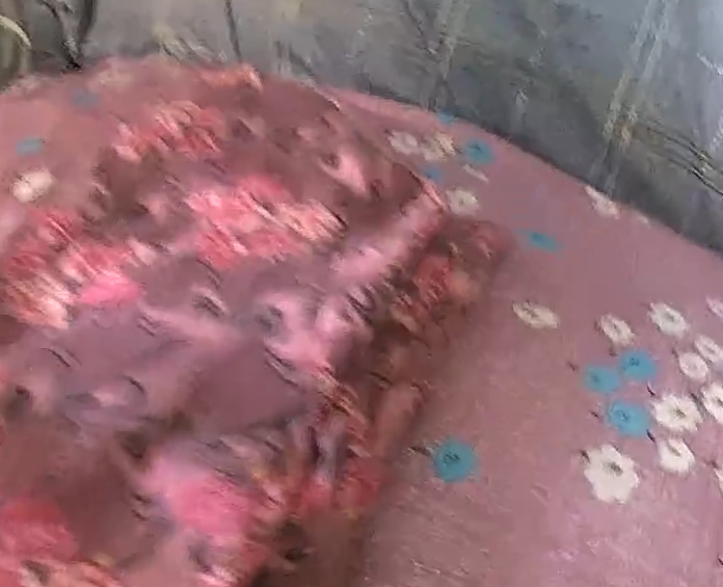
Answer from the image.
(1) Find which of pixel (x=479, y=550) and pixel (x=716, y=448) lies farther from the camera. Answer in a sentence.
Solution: That would be pixel (x=716, y=448).
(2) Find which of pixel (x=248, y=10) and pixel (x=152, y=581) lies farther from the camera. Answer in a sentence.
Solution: That would be pixel (x=248, y=10).
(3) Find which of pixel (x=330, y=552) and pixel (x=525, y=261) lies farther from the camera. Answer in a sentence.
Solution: That would be pixel (x=525, y=261).
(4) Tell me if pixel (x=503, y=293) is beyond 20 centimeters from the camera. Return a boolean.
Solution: true
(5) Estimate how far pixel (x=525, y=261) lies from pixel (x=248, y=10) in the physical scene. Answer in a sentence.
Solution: My estimate is 38.1 centimeters.
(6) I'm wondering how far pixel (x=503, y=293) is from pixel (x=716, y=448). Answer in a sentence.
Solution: I'd say 12.1 centimeters.
